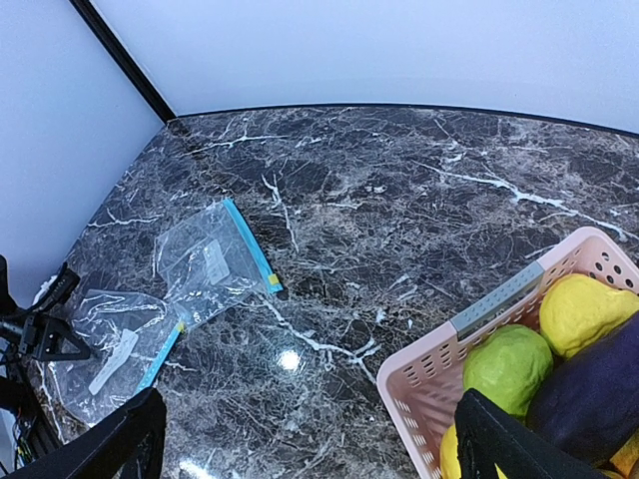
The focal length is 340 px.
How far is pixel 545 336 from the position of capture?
0.210 m

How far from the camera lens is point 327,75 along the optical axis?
53.7cm

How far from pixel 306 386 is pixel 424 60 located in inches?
17.79

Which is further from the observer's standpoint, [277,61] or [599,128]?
[277,61]

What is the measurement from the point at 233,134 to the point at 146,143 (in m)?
0.370

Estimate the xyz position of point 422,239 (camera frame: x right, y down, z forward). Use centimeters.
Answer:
(12.0, -0.1, 35.2)

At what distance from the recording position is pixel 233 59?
0.594m

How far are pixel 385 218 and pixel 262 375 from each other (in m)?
0.221

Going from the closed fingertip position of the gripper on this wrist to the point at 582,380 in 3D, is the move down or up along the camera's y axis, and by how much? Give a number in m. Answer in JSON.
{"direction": "down", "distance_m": 0.033}

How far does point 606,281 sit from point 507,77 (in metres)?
0.318

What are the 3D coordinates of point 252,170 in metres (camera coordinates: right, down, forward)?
(-0.093, -0.112, 0.536)

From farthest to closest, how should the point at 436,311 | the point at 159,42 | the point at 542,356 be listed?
the point at 159,42 > the point at 436,311 > the point at 542,356

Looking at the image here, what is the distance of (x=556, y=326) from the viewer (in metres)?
0.200

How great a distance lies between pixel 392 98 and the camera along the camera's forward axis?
51.5 centimetres

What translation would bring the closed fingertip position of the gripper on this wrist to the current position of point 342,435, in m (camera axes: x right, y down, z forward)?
(0.029, 0.122, 0.176)

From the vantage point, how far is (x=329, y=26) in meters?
0.452

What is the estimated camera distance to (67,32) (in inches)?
22.28

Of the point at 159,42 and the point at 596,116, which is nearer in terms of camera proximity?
the point at 596,116

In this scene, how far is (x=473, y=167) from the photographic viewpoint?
0.379 m

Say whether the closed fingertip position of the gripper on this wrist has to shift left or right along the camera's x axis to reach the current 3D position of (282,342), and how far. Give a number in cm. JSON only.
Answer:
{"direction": "left", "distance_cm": 3.0}

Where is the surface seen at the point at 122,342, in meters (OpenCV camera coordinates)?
(-0.274, 0.150, 0.433)

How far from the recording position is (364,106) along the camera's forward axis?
52.7 cm

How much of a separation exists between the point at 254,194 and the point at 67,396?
1.485ft

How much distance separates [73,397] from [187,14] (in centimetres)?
70.5

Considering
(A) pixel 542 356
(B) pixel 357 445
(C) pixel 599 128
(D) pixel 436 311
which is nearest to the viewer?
(A) pixel 542 356

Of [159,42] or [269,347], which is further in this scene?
[159,42]

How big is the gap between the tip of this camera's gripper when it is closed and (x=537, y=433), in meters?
0.175
